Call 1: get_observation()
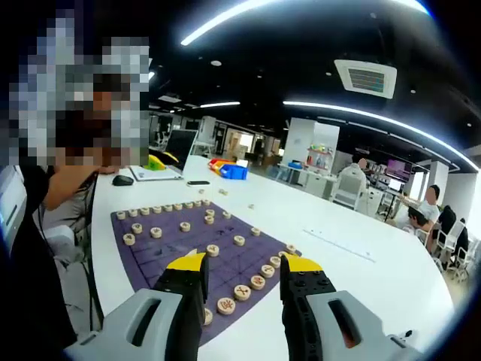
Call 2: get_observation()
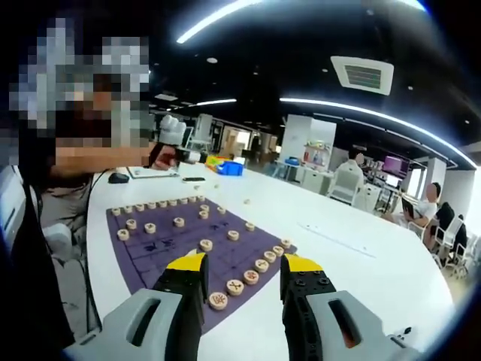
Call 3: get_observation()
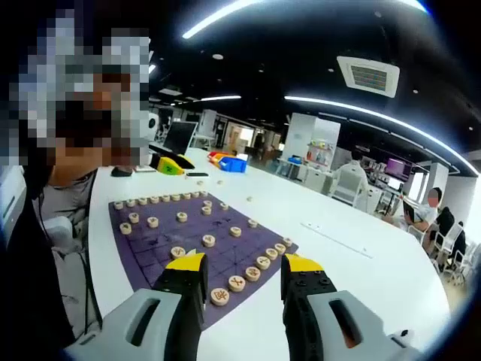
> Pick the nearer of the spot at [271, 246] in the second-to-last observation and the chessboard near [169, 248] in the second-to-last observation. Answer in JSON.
{"estimate": "chessboard near [169, 248] in the second-to-last observation"}
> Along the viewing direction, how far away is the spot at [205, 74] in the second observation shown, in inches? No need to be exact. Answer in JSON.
{"estimate_in": 126}
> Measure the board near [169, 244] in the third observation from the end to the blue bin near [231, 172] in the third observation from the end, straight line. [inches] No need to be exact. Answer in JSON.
{"estimate_in": 30}
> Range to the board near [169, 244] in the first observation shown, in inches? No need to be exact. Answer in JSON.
{"estimate_in": 12}
